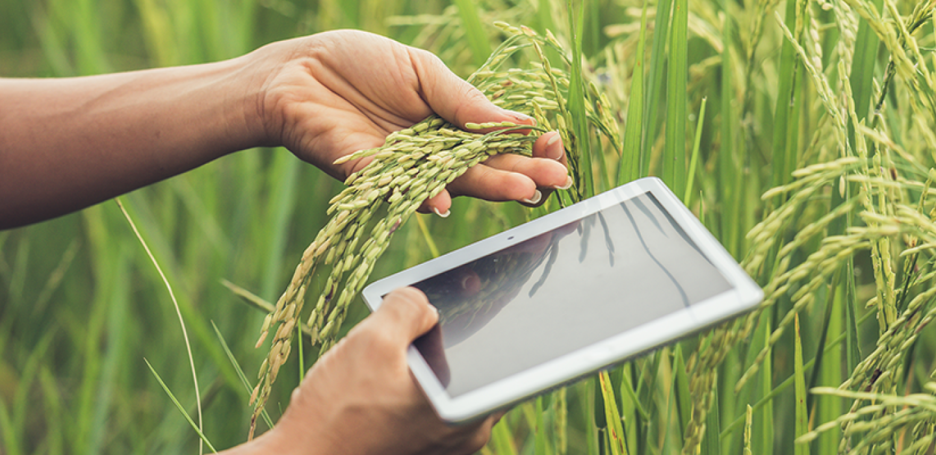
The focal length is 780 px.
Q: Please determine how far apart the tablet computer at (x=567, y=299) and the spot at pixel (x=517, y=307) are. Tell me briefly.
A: They're about 0.029 metres apart.
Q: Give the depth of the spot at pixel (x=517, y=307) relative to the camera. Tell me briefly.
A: 0.446 metres from the camera.
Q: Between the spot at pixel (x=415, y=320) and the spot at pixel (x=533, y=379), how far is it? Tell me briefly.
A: Around 0.071 metres, point to point.
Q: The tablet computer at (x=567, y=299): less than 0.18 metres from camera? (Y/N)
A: N
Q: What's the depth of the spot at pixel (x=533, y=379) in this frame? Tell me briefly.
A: Maybe 0.402 metres.
